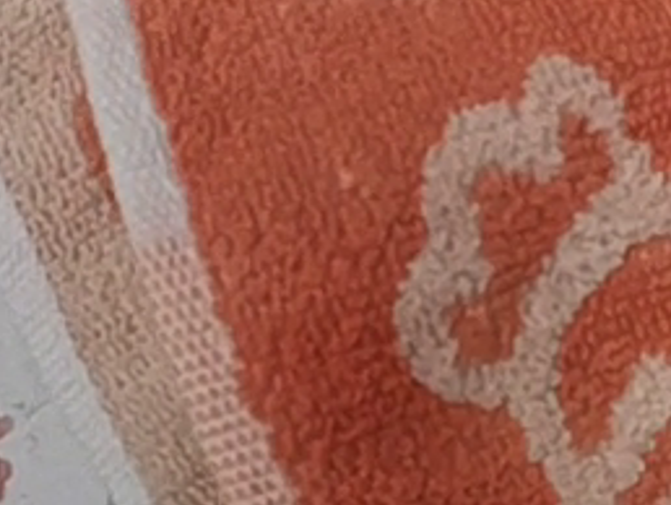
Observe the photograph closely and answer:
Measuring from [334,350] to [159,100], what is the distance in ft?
0.101

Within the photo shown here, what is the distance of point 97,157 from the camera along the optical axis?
0.094 metres

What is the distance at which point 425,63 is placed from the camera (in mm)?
84

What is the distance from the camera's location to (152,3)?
9.0 cm

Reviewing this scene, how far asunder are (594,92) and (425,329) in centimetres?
2.8

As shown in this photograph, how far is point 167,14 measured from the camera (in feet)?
0.292

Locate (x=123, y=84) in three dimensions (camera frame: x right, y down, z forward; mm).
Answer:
(-22, -17, 89)

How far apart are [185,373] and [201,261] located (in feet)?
0.035

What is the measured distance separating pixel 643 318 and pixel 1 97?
0.074 meters

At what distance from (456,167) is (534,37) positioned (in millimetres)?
15

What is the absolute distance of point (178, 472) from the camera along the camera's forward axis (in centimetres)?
9.1

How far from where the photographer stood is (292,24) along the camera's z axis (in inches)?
3.41

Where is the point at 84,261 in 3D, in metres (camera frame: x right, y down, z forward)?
(-0.027, 0.000, 0.094)

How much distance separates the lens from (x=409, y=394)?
0.081 metres

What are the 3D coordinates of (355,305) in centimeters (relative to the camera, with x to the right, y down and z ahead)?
(0.2, 0.5, 8.2)

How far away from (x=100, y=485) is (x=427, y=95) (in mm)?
54

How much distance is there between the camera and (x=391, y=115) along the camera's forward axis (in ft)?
0.275

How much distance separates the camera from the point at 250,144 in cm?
8.5
